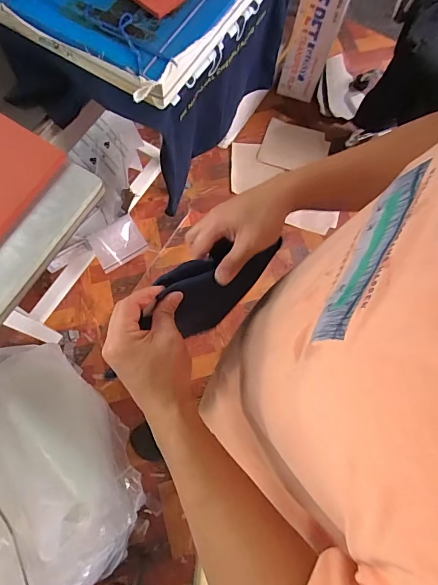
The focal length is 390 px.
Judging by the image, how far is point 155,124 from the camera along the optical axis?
63.4 centimetres

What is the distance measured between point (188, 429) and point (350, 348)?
7.29 inches

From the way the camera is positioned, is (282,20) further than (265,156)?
No

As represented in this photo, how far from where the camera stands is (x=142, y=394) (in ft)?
1.156

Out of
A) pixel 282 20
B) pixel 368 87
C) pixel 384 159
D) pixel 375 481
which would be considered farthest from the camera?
pixel 368 87

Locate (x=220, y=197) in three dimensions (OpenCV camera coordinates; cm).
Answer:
(0.0, -39.9, 161.2)

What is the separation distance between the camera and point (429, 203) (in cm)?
24.3

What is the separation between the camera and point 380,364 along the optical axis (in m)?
0.203

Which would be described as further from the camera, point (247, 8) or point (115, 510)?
point (115, 510)

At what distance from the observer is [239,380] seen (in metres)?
0.463

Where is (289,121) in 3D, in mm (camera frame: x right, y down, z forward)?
(308, -763, 1727)

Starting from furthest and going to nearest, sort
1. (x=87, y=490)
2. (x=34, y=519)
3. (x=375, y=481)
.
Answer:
(x=87, y=490)
(x=34, y=519)
(x=375, y=481)

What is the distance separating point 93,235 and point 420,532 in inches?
45.01

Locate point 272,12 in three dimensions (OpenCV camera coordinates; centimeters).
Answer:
(10.8, -57.7, 78.4)

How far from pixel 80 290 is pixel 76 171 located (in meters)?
0.914

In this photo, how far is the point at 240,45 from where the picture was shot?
0.730 m

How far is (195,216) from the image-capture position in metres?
1.558

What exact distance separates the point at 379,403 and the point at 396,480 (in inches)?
1.29

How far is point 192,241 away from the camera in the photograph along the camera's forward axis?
0.478 metres

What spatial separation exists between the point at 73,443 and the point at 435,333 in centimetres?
111.9

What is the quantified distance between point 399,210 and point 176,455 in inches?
10.46

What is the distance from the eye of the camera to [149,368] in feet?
1.154
